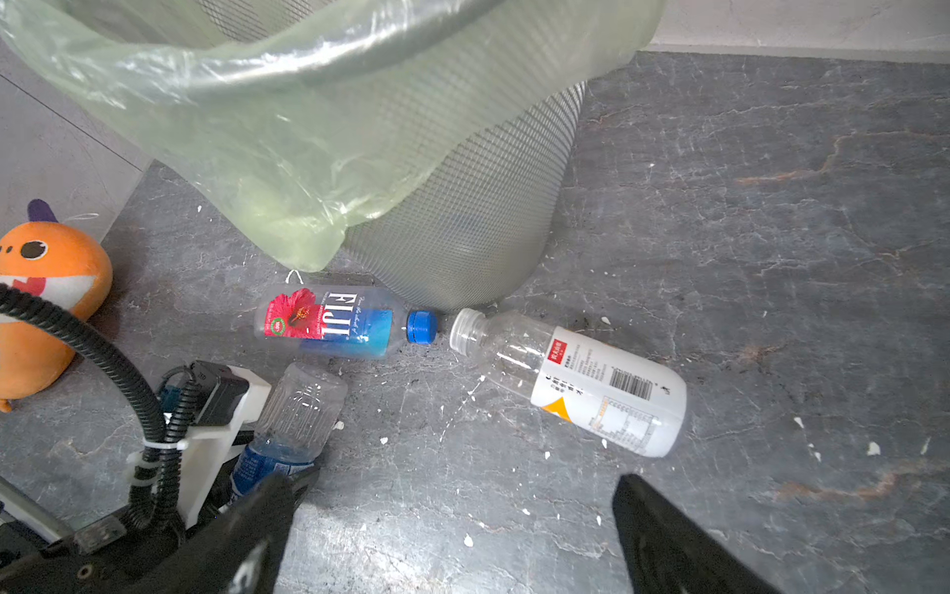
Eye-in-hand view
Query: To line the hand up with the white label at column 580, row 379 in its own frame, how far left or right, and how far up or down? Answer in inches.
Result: 3.5 to the right, then 3.0 down
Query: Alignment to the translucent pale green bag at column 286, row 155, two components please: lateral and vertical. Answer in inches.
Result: 2.3 to the left, then 3.1 up
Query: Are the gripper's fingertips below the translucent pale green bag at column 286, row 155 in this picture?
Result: yes
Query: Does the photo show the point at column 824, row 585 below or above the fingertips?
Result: below
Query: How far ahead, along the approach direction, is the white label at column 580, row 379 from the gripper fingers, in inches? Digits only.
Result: 5.4
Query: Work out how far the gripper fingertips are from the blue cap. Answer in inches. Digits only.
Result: 8.6
